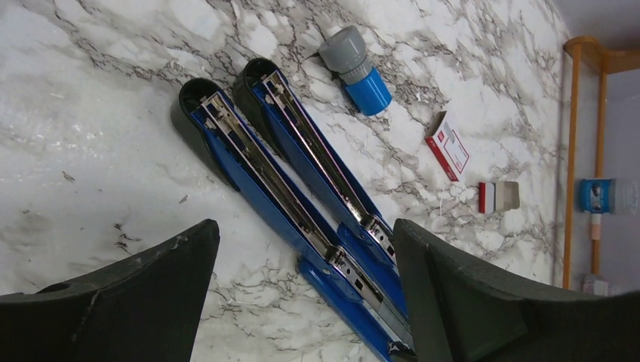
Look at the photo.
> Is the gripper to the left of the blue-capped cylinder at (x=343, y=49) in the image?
yes
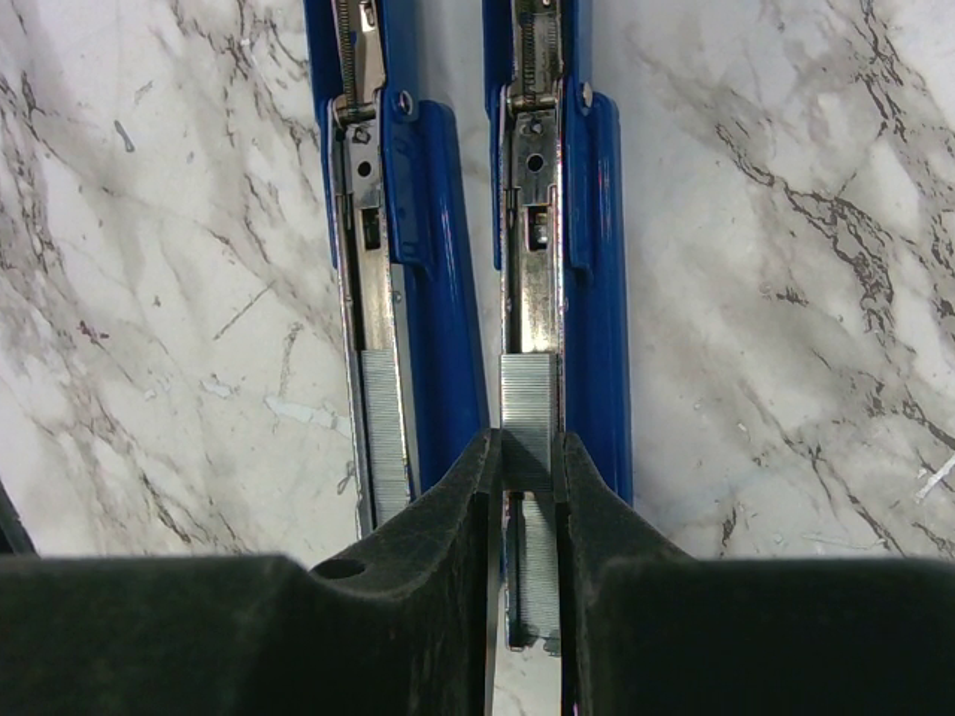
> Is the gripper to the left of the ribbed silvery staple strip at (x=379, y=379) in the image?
no
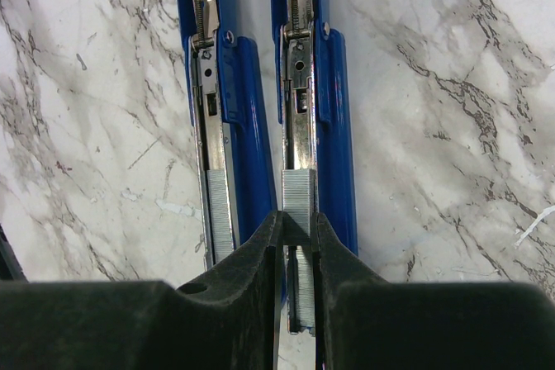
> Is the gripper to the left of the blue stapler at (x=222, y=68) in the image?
no
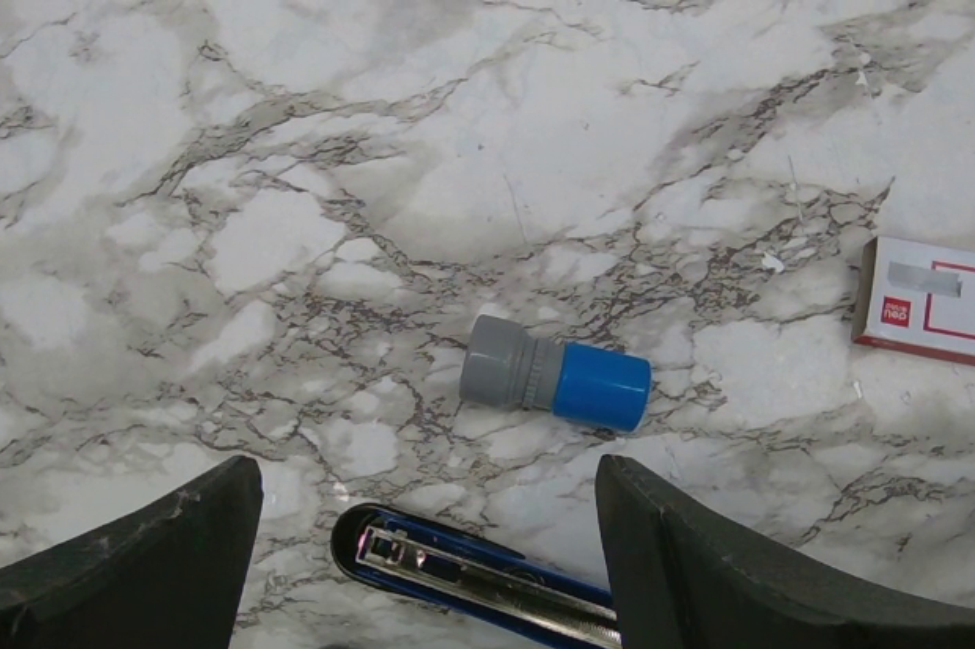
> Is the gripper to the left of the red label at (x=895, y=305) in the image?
yes
